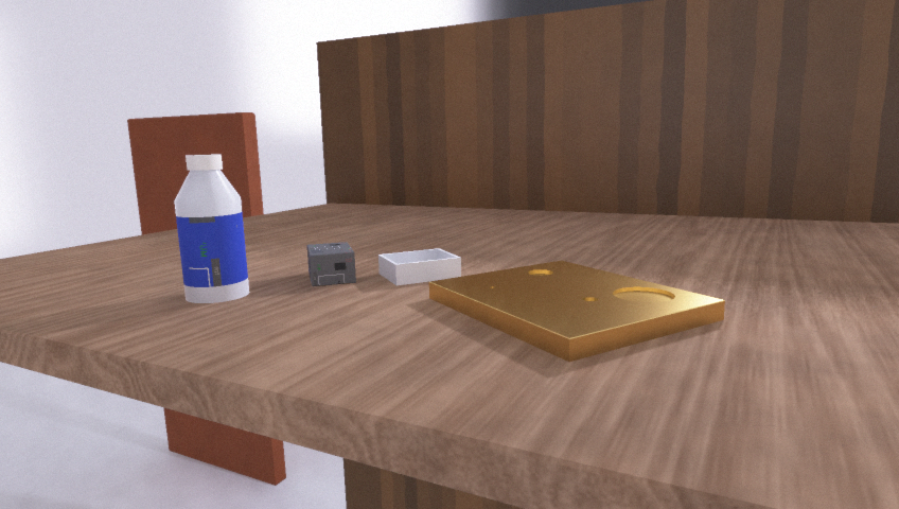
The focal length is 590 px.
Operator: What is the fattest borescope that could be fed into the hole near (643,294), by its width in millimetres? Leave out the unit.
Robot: 47
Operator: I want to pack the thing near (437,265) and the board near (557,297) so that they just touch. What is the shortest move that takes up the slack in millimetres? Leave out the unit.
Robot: 52
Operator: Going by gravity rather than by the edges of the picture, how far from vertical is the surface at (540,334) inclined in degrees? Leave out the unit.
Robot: 1
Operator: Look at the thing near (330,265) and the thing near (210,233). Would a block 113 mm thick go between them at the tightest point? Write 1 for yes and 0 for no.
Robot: 0
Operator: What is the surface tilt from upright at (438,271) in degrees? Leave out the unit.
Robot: 0
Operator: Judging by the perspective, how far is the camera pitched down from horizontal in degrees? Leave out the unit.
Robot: 11
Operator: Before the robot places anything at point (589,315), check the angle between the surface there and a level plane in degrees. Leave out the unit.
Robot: 0
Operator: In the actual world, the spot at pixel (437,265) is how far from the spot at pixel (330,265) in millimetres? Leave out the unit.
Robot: 106
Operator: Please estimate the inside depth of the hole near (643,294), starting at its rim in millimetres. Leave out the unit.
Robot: 3
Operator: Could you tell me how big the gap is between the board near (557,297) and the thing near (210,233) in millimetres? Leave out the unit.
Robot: 176
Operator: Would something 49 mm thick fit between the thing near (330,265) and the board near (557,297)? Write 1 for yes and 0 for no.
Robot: 1
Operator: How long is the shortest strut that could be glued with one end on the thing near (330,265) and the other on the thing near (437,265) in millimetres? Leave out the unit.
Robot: 29
